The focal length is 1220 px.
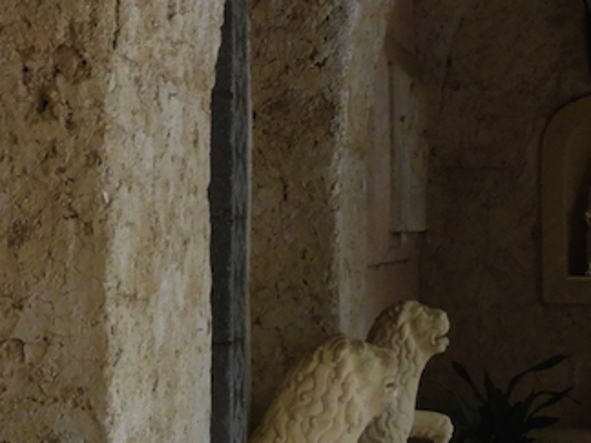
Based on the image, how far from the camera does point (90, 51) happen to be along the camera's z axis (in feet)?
7.16

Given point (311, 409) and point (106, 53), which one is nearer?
point (106, 53)

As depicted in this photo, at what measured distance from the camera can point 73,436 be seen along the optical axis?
7.29 ft

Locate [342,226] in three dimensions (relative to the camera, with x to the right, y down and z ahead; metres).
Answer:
(0.19, 0.02, 4.87)

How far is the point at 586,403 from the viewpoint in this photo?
780 centimetres

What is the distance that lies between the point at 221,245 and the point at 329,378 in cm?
182

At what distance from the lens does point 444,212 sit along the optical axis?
8.06 m

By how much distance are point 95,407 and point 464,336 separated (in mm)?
6011

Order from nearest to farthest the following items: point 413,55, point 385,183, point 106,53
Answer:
point 106,53 → point 385,183 → point 413,55

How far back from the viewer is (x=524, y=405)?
630 centimetres

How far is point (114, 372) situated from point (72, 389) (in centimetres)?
8

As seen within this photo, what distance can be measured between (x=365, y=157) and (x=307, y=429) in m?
2.77

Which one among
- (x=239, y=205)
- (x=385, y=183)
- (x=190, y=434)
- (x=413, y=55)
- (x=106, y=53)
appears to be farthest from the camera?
(x=413, y=55)

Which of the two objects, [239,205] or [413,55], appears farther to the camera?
[413,55]

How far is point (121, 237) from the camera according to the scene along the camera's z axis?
2217mm

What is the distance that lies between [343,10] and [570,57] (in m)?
3.44

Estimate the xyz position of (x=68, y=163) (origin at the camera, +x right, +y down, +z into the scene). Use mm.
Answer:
(-386, -103, 2200)

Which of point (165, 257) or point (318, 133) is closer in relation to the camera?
point (165, 257)

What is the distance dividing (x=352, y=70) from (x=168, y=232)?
2.63 metres

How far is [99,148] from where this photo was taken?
7.13 ft

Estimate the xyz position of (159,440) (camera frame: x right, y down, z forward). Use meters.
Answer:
(-0.25, 0.41, 2.41)

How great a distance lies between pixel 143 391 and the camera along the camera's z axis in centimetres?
233

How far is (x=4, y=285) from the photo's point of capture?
7.35 ft
